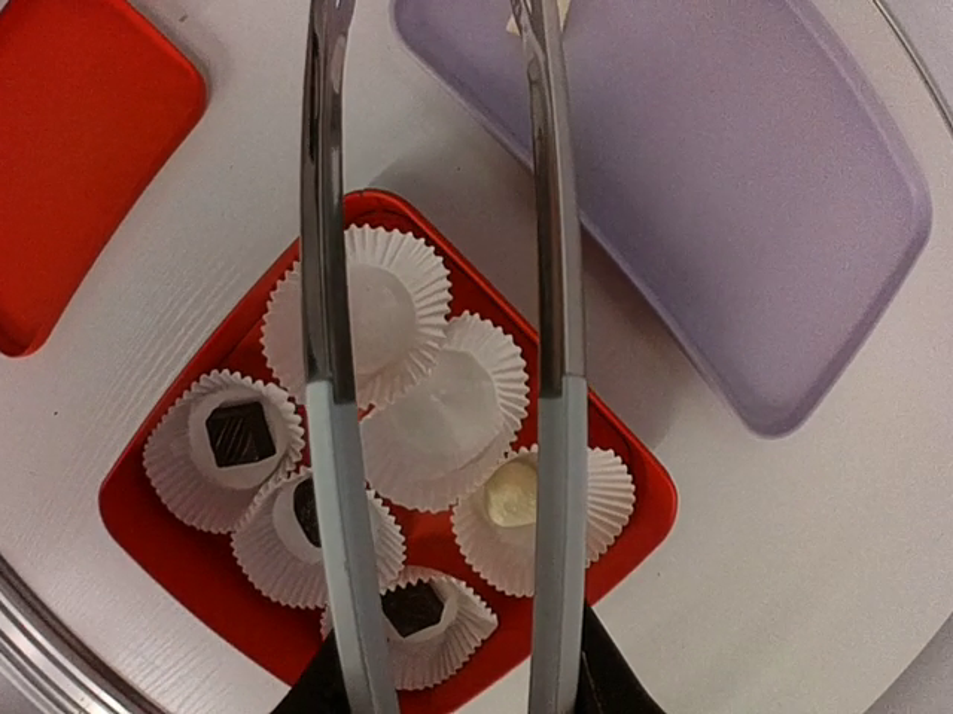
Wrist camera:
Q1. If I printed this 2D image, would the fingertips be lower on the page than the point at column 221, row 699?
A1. no

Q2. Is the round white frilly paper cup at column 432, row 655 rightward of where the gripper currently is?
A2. no

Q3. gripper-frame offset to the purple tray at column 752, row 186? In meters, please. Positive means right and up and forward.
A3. [0.153, 0.067, 0.183]

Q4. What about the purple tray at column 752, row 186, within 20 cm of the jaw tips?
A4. no

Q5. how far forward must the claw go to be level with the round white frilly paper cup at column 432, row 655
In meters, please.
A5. 0.079

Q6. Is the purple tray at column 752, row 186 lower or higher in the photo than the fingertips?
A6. higher

